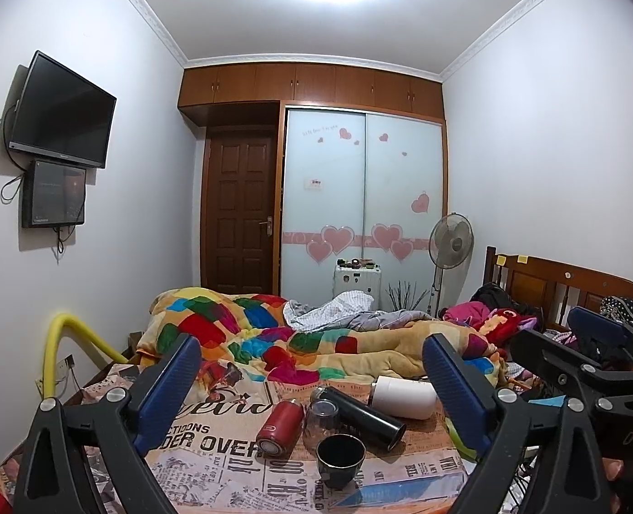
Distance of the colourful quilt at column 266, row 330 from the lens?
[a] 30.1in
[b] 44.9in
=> [b]
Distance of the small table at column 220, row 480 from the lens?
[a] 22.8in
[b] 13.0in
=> [b]
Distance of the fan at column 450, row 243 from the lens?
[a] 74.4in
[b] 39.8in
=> [a]
